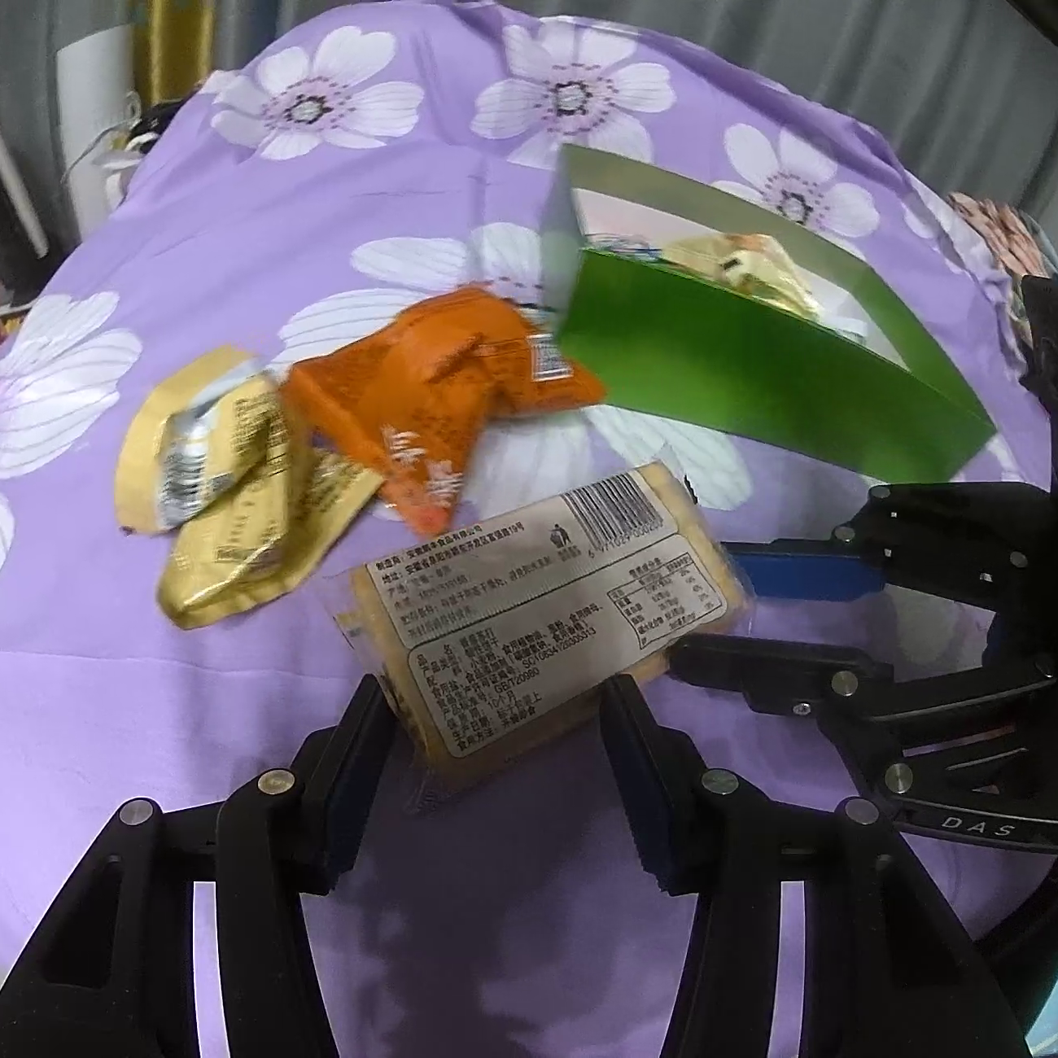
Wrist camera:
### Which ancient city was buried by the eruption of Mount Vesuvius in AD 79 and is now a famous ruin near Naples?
Pompeii was buried by the eruption of Mount Vesuvius in AD 79.

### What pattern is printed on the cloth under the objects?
Large white flowers

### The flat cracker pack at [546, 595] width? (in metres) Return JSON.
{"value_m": 0.048}

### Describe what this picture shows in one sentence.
Black gripper jaws are next to a flat packaged snack on a flowered cloth, with crumpled yellow and orange packets and an open green box nearby.

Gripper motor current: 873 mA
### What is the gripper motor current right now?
873 mA

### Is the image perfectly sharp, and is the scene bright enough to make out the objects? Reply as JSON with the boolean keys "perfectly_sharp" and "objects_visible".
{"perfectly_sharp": false, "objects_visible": true}

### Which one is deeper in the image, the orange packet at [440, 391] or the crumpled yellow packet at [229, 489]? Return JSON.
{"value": "orange packet"}

